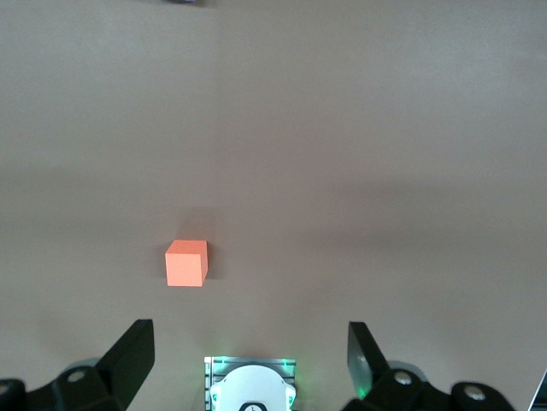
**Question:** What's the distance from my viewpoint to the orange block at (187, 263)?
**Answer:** 56.6 centimetres.

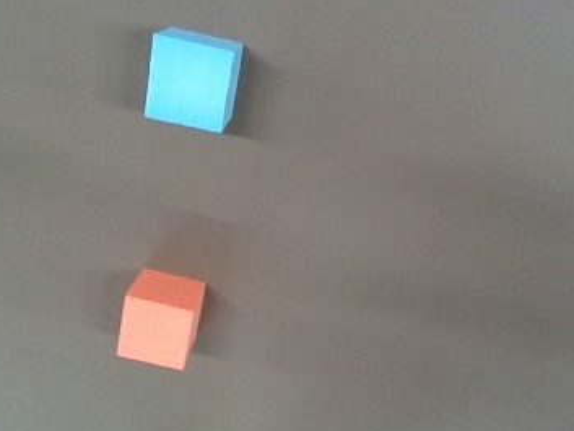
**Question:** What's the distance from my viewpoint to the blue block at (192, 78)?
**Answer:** 47.3 centimetres.

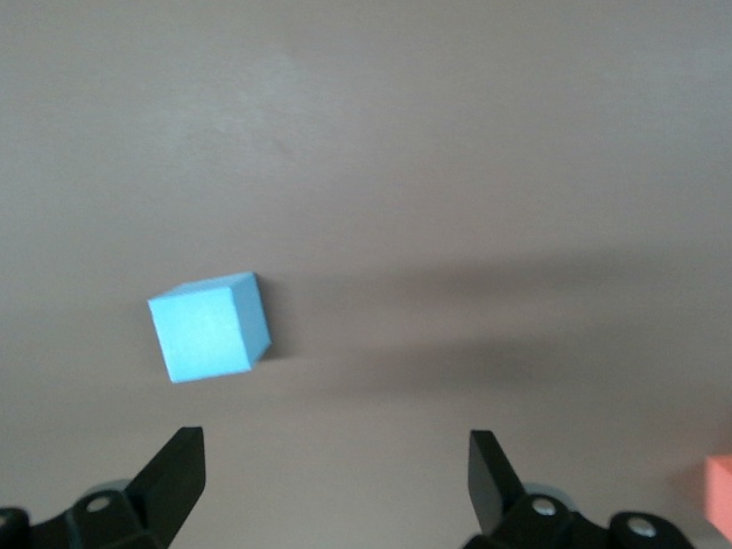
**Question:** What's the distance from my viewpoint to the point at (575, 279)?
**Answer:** 35.6 centimetres.

